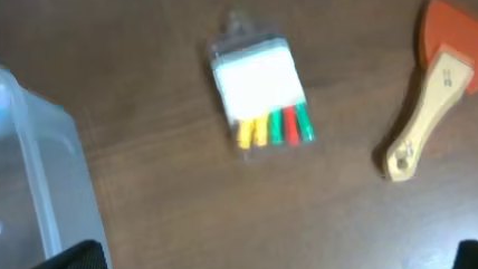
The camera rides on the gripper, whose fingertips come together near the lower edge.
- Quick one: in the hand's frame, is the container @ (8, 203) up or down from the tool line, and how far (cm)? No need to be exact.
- Move the gripper 13 centimeters down.
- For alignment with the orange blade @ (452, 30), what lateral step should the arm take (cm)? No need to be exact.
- Looks like 17 centimeters right.
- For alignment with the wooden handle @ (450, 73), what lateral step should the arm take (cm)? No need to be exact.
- Looks like 16 centimeters right.
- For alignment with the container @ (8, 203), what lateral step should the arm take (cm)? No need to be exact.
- Looks like 24 centimeters left.
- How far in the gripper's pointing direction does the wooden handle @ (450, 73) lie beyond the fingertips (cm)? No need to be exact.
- About 25 centimeters.
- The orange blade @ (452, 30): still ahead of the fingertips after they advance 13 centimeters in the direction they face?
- yep
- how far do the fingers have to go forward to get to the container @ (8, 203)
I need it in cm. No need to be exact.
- Estimated 19 centimeters.
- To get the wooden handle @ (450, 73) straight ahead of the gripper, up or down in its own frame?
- Go down.
